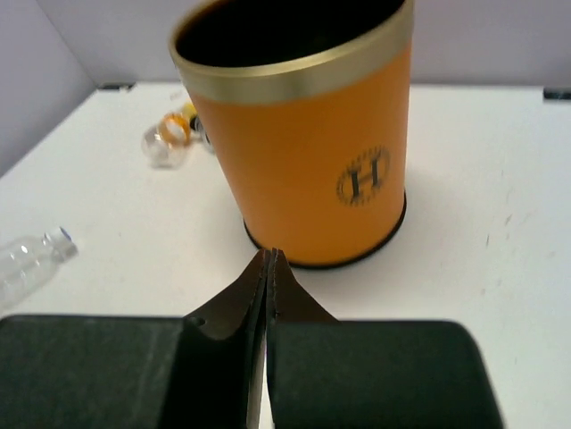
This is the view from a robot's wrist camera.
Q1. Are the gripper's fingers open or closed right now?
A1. They look closed.

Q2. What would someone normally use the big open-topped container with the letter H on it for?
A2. It is normally used for holding rubbish.

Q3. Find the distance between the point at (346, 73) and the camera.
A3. The depth is 9.9 inches.

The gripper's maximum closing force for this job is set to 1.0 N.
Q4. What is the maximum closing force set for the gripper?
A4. The maximum closing force is set to 1.0 N.

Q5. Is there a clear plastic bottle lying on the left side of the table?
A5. Yes, there is.

